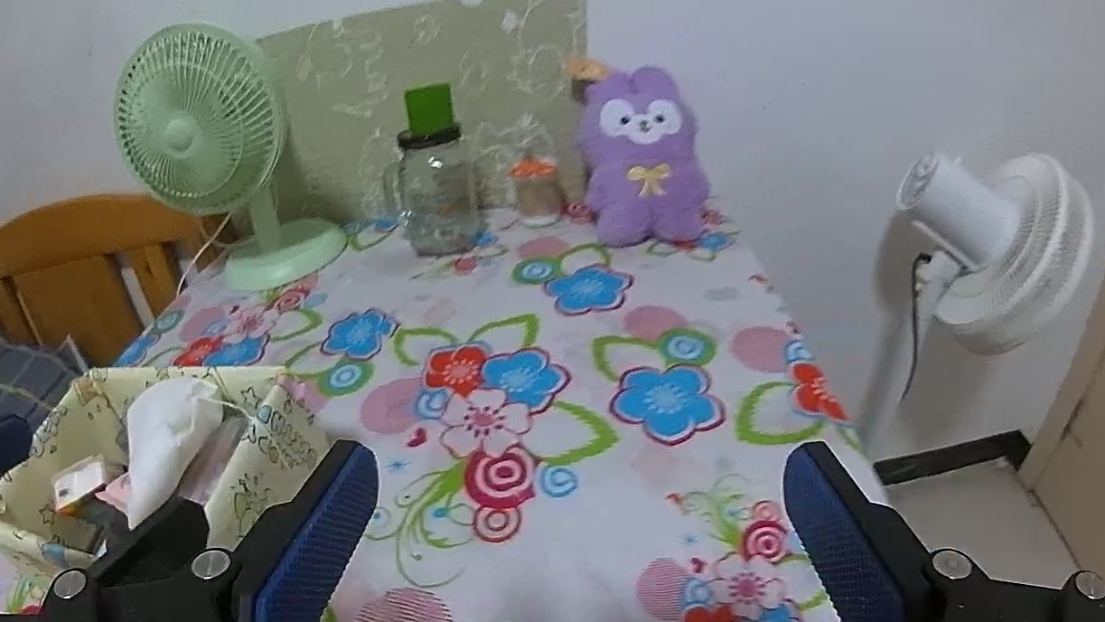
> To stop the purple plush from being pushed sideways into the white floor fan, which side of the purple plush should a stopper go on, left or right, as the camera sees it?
Right.
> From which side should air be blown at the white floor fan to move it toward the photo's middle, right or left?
Right.
